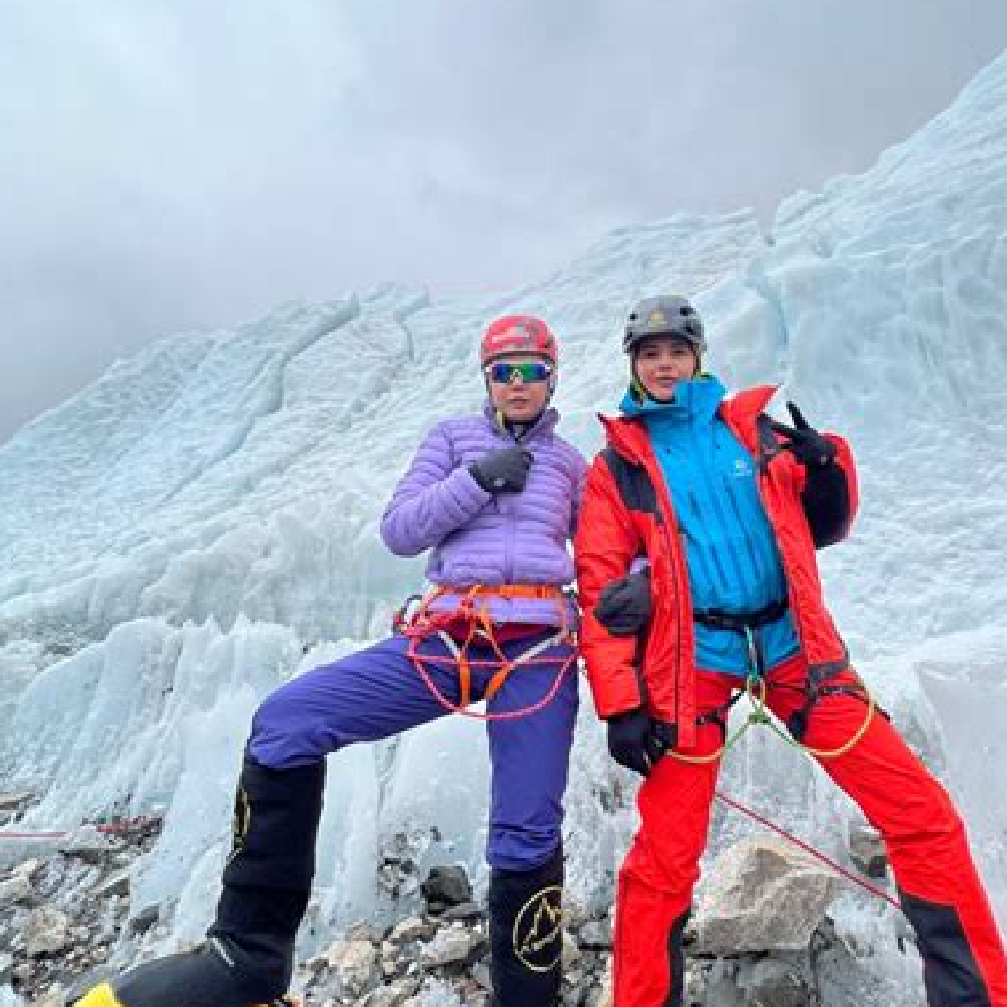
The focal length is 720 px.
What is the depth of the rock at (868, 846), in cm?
319.5
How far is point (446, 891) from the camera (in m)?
3.359
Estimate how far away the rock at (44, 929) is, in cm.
356.9
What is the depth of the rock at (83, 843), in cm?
434.0
